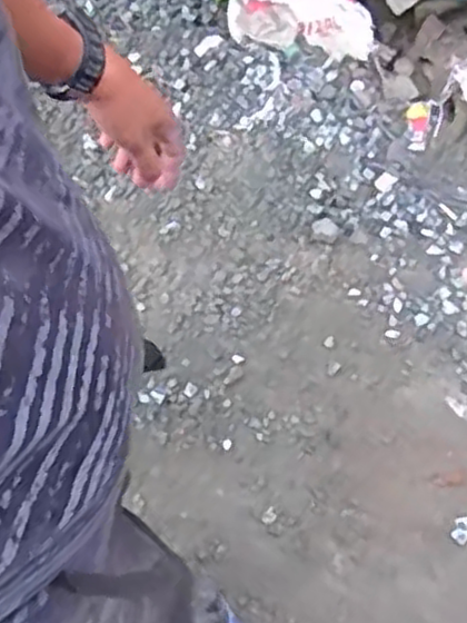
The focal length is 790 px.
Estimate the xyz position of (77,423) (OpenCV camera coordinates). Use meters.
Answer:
(-0.074, 0.053, 0.384)

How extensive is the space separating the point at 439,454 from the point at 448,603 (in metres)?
0.250

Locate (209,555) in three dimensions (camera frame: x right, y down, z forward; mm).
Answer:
(-39, 412, 1361)

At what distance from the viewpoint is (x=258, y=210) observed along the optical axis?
1.561 m

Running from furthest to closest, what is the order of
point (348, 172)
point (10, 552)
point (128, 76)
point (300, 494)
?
point (348, 172)
point (300, 494)
point (128, 76)
point (10, 552)

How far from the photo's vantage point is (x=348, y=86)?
1611 mm

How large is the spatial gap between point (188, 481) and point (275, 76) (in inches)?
32.14

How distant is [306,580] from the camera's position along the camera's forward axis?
4.438 feet

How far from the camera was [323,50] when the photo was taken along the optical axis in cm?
166.9

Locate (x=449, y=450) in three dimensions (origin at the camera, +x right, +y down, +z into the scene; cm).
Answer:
(39.4, 25.2, 142.7)

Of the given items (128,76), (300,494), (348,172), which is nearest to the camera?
(128,76)

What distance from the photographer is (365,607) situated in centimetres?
133.6

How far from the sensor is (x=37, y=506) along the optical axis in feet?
1.233

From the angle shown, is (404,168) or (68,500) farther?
(404,168)

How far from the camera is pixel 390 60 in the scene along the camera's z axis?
1641 mm

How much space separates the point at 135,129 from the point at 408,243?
953 millimetres

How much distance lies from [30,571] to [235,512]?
1.007 metres

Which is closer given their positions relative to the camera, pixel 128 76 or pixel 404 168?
pixel 128 76

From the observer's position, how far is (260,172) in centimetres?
156.8

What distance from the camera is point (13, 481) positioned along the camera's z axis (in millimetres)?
357

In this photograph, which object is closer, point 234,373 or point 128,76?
point 128,76

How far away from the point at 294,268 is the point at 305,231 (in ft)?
0.257

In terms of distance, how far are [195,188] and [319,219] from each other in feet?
0.833
